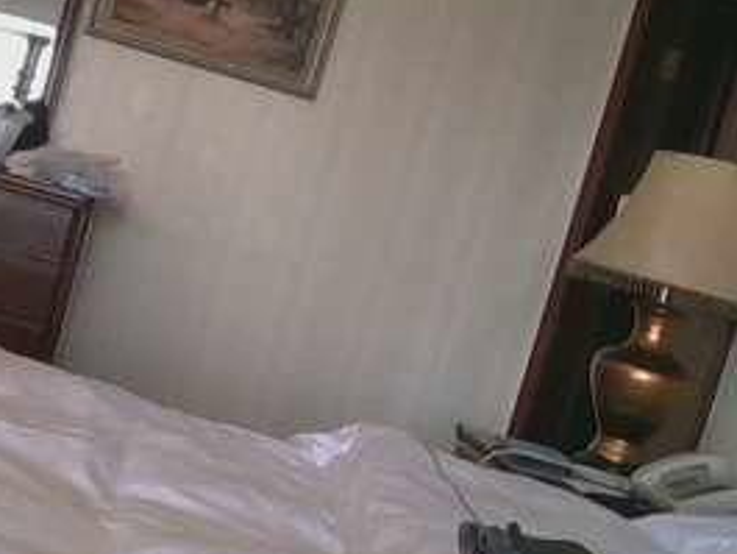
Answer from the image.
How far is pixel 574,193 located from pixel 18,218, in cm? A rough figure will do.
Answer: Close to 193 centimetres.
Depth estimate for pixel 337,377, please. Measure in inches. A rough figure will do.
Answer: It's roughly 153 inches from the lens.
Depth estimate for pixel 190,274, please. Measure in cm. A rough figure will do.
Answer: About 375 centimetres from the camera.
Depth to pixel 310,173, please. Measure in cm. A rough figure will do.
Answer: About 381 centimetres.
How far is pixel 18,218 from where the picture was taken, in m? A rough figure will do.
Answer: 3.14 metres or so.
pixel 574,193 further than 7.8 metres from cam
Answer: no
